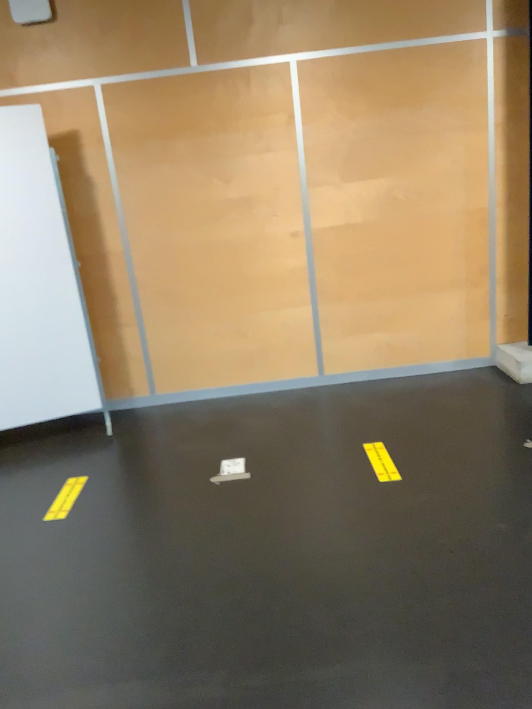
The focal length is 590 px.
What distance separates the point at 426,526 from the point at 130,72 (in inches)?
117

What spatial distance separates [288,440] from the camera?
3316 mm

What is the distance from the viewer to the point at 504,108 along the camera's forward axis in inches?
142

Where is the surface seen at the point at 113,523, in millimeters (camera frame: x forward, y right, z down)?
(2662, -678, 793)

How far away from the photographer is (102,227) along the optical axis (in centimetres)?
377

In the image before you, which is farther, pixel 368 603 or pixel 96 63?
pixel 96 63

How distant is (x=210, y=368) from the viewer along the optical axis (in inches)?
159

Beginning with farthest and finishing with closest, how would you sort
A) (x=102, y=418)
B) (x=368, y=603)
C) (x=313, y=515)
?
(x=102, y=418), (x=313, y=515), (x=368, y=603)

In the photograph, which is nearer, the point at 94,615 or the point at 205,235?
the point at 94,615

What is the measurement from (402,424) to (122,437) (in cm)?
167

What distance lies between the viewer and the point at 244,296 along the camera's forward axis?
391 centimetres

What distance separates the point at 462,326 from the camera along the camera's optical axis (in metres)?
4.00

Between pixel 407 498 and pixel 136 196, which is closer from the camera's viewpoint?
pixel 407 498

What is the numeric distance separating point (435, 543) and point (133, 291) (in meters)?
2.48

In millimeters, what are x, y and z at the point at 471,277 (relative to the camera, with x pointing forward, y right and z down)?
(3904, 1357, -459)

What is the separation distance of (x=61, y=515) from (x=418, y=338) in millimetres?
2492

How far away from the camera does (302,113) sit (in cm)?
360

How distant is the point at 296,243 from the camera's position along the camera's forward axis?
3816 mm

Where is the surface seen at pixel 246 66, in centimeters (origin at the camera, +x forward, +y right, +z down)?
(352, -11, -166)

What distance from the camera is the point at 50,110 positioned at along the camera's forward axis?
139 inches

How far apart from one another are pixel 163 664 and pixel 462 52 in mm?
3542

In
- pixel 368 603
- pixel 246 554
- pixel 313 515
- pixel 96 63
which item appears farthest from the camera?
pixel 96 63

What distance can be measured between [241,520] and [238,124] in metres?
2.35
